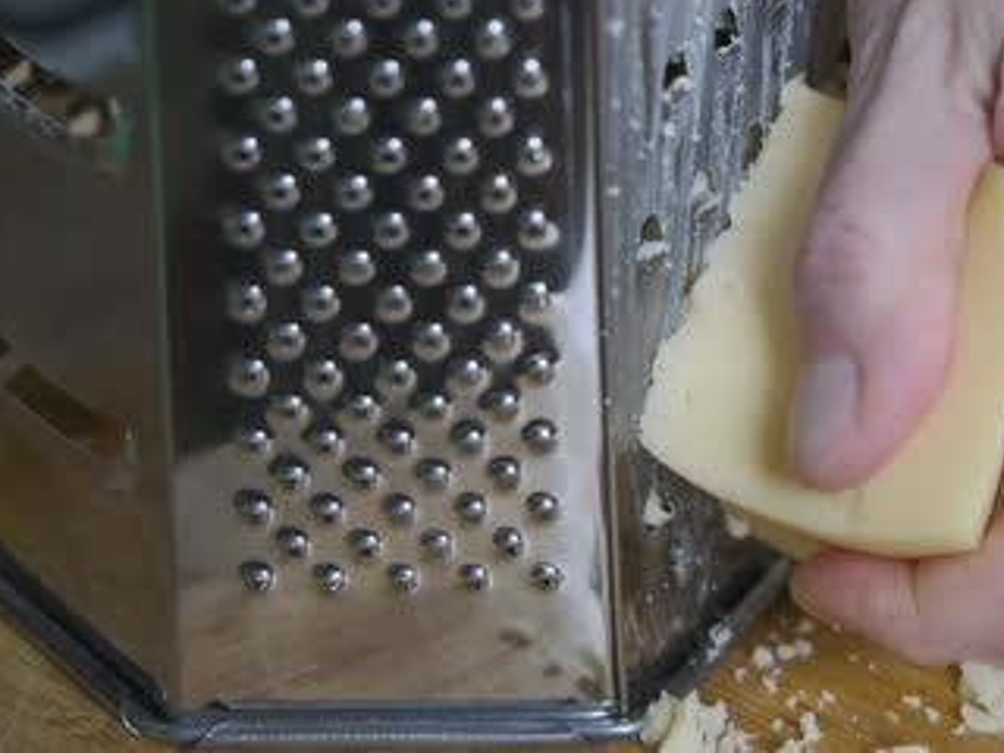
What's the camera's distance to the block of cheese at (760,365)?
53.8 cm

